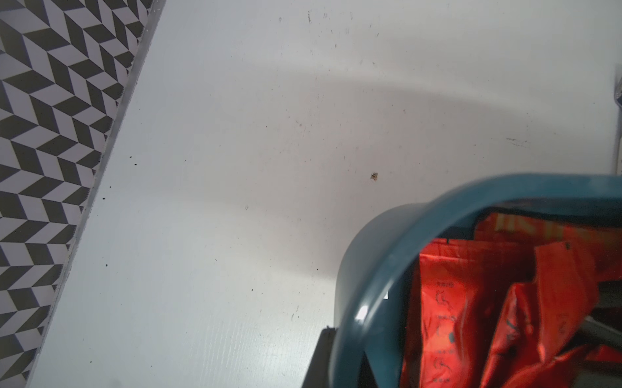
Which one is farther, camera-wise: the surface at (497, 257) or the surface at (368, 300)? surface at (497, 257)
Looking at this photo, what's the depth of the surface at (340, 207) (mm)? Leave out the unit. 277
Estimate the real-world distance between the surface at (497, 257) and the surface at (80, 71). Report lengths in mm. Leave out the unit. 426
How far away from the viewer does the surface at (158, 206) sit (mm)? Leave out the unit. 281
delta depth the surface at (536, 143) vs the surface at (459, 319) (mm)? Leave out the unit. 188
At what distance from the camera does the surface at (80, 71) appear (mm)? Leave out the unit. 269
